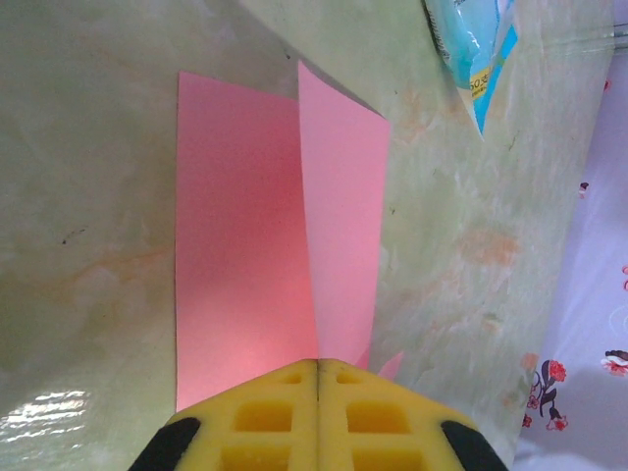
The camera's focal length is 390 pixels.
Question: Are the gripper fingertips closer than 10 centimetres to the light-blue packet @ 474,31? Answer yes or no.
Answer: no

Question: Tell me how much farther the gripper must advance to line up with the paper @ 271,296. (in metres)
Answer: About 0.039 metres.

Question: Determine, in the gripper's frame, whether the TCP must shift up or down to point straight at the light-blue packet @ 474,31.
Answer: Up.

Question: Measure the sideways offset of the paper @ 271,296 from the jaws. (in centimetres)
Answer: 1.7 centimetres to the left.

